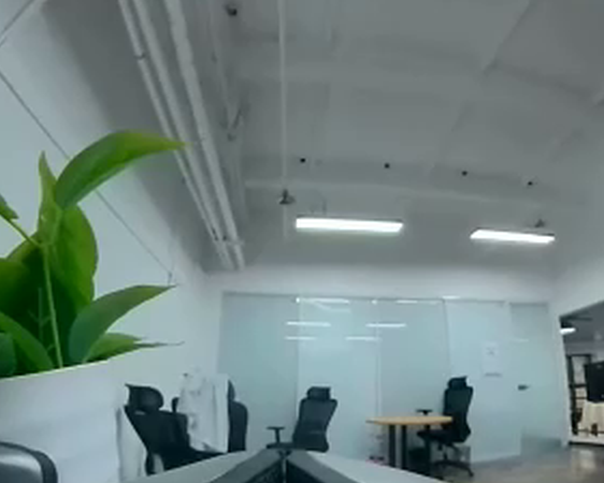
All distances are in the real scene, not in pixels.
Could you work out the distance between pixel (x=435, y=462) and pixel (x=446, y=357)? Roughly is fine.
Pixel (x=435, y=462) and pixel (x=446, y=357) are 1.4 m apart.
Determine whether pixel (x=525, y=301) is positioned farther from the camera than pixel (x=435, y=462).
Yes.
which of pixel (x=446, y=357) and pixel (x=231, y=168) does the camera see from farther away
Of pixel (x=446, y=357) and pixel (x=231, y=168), the one farther from the camera is pixel (x=446, y=357).
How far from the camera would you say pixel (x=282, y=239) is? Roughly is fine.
The camera sees pixel (x=282, y=239) at a depth of 4.8 m.
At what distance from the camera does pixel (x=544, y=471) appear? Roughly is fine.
The depth of pixel (x=544, y=471) is 2.8 m.
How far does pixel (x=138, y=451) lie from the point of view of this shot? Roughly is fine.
Pixel (x=138, y=451) appears at a camera distance of 2.0 m.
